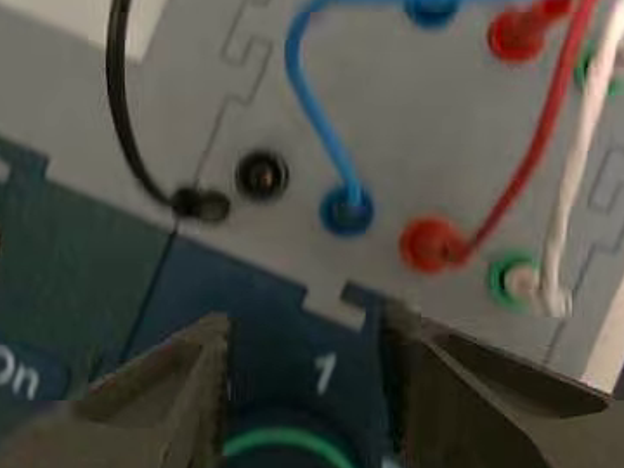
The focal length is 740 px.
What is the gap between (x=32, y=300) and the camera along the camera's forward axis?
0.187 m

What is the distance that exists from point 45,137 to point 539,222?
0.129 metres

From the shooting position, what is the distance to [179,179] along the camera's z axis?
0.189 m

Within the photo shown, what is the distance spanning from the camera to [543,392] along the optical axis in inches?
3.63

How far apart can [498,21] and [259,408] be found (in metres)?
0.114

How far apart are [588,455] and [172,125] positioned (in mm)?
139

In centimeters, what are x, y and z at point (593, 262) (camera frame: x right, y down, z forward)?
(7.1, 0.7, 19.3)

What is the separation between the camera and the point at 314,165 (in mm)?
189

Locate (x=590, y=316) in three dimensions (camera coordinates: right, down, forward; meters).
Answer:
(0.070, 0.021, 0.193)

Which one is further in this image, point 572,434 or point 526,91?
point 526,91

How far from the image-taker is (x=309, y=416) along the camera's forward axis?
0.184 metres

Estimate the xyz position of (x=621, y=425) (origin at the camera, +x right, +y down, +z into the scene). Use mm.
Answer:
(31, 20, 78)

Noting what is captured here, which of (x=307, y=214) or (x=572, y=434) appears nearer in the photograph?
(x=572, y=434)

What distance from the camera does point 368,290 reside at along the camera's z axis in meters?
0.191

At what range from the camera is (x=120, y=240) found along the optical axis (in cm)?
18.8

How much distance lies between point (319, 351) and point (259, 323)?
1.7 cm

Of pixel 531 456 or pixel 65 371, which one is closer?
pixel 531 456

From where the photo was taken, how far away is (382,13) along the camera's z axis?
189 mm

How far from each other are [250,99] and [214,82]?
0.41 inches

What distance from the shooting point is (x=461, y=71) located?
0.190 meters

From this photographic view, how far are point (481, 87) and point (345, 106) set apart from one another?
35mm
